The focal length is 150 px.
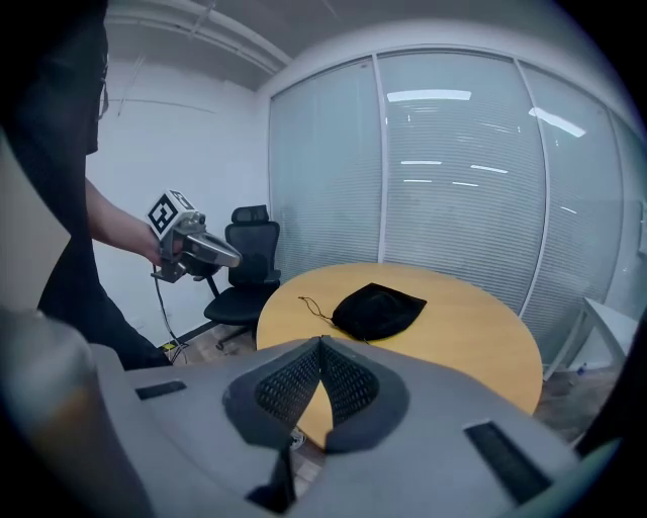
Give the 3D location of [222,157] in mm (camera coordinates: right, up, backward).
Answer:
(-863, 899, -1024)

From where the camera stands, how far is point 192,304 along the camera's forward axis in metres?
1.09

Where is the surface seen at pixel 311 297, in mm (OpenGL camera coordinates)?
(-41, -135, -552)

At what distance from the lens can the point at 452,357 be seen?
9.85 inches

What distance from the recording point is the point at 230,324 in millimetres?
849

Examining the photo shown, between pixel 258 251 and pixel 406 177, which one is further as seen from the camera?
pixel 258 251

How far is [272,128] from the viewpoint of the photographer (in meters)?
1.19

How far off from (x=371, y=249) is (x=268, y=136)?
149.5 centimetres

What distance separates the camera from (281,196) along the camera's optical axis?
1350 mm

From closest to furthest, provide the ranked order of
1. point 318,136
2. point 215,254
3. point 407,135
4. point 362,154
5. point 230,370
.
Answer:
point 230,370 < point 215,254 < point 407,135 < point 362,154 < point 318,136

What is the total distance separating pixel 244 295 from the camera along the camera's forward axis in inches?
43.52

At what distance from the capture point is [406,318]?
15.93 inches

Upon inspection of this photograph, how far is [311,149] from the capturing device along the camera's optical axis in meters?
1.06

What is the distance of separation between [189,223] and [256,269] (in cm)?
108.1

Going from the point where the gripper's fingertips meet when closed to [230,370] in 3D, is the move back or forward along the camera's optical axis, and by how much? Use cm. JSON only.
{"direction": "back", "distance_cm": 5.4}

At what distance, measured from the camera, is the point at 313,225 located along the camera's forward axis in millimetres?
1246

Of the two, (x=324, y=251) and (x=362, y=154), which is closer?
(x=362, y=154)

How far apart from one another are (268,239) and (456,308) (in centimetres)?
129.7

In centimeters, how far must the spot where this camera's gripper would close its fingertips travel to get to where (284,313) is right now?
38.5

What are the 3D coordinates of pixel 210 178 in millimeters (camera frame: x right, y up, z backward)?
(-936, 692, -1010)

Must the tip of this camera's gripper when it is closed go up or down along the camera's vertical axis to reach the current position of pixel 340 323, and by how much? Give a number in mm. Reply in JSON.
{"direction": "down", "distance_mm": 115}

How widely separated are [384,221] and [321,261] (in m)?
0.61

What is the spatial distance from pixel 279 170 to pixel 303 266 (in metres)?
0.94

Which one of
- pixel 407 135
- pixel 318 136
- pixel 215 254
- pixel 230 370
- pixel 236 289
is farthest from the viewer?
pixel 236 289

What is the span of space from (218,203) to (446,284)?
1698 millimetres

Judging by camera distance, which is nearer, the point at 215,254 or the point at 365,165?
the point at 215,254

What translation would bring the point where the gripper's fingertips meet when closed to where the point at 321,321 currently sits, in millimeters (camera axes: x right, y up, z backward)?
(4, -118, -313)
